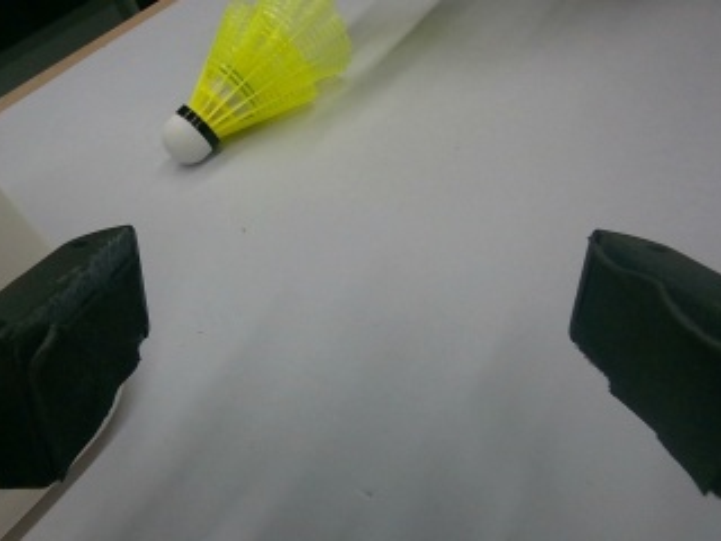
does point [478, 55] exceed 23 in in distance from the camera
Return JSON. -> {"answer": false}
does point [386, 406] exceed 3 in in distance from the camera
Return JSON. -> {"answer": true}
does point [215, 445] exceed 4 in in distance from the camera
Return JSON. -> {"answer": true}
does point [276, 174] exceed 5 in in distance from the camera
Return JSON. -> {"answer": true}
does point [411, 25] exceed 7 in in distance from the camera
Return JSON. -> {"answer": true}
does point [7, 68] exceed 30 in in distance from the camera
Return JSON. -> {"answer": true}
